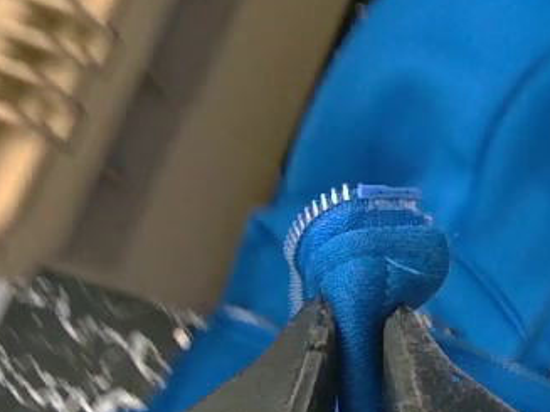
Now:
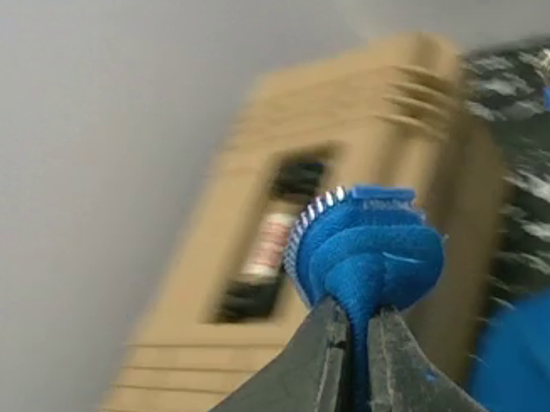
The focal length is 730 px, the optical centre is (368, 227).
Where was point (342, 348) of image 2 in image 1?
on the gripper
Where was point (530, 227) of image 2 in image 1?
out of view
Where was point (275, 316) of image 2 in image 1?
out of view
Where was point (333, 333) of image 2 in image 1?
on the gripper
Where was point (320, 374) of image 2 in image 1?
on the gripper
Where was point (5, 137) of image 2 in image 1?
out of view
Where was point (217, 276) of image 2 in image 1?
out of view
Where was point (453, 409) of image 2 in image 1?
on the gripper
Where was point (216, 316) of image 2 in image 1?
out of view
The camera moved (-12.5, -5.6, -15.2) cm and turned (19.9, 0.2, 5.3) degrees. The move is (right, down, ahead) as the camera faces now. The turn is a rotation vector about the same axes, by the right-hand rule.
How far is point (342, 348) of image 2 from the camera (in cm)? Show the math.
Same point in image 1: it moves with the camera, so can't triangulate
Depth: about 11.5 cm
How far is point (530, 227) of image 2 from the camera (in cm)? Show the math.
Same point in image 1: out of view, so can't triangulate
Depth: about 72.5 cm
